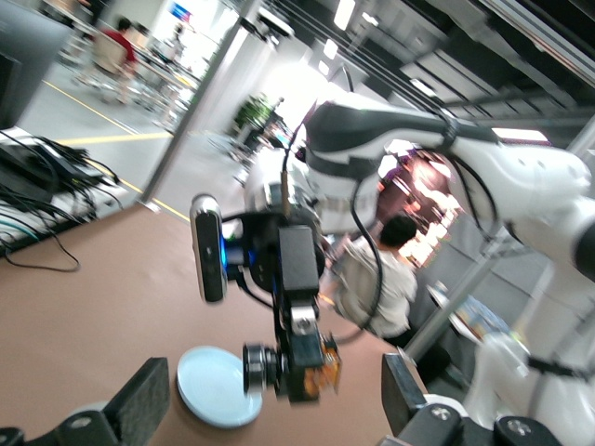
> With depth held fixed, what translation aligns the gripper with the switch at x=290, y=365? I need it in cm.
Right by 0.1 centimeters, then down by 7.7 centimeters
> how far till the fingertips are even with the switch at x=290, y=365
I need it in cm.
Approx. 15.5 centimeters
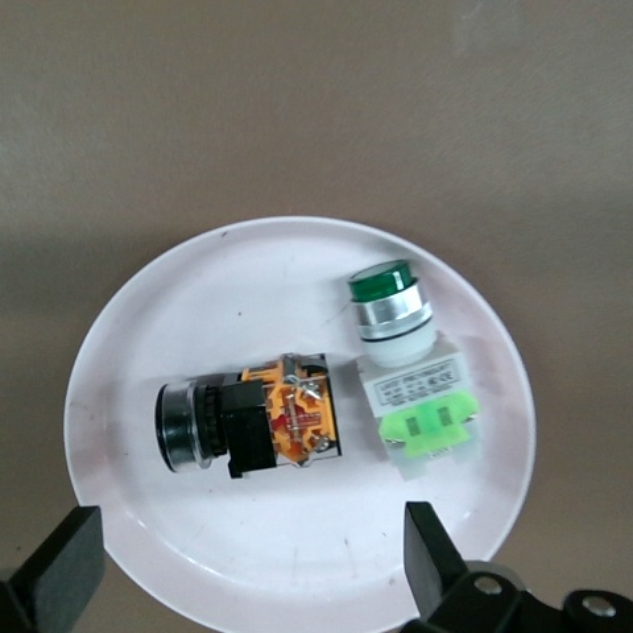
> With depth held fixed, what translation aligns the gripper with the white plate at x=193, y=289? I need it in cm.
Left by 2.8 centimeters, then up by 7.2 centimeters
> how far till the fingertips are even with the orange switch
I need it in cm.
Approx. 2.5 centimeters
